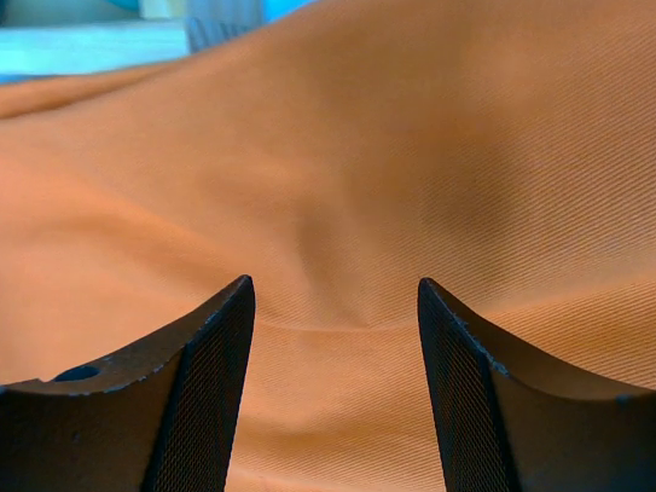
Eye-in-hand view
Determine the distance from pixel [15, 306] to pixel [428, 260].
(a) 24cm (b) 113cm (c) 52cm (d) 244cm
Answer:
a
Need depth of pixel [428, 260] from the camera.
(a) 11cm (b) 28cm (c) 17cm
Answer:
c
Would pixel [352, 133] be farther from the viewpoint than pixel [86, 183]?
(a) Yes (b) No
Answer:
b
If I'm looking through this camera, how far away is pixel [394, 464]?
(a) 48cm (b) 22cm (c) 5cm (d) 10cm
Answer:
b
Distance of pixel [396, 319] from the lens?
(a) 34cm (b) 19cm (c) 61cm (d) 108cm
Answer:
b
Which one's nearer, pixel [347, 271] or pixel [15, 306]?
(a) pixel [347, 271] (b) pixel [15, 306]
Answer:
a
